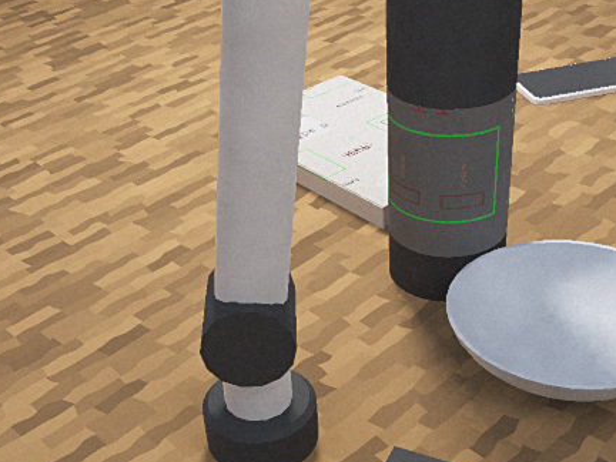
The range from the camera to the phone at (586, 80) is 100.4 cm.
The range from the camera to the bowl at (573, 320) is 67.8 cm.
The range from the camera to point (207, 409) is 57.6 cm.
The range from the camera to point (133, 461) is 59.0 cm.
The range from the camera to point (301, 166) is 86.0 cm.
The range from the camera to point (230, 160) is 47.8 cm.
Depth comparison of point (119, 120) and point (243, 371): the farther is point (119, 120).
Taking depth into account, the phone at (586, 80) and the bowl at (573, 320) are 40.4 cm apart.
